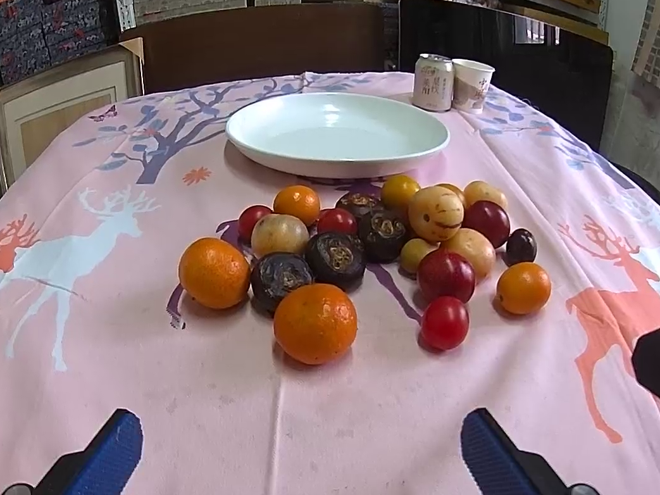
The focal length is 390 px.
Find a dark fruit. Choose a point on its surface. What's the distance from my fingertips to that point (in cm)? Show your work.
Where the fingertips would meet: at (299, 406), depth ≈ 13.1 cm
Dark fruit: at (332, 255), depth ≈ 25.5 cm
Ahead = object depth − fingertip depth = 25.5 − 13.1 = 12.4 cm
Right of the fingertips ≈ 2.2 cm
Down from the fingertips ≈ -6.8 cm
Straight-line distance = √(ahead² + right² + down²) = √(12.4² + 2.2² + (-6.8)²) = 14.3 cm
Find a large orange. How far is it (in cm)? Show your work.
Pixel: (314, 320)
Opposite edges: (276, 339), (354, 308)
Size in the image = √((354 − 276)² + (339 − 308)²) = 84 px
Actual size ≈ 4.6 cm
Distance from the camera = focal length × actual size ÷ size in the image = 390 × 4.6 ÷ 84 = 21.4 cm
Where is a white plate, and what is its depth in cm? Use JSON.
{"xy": [304, 135], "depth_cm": 44.7}
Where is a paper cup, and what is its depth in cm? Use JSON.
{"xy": [473, 75], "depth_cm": 49.5}
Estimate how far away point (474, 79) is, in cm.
50.0
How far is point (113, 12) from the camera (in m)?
0.96
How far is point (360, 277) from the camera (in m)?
0.26
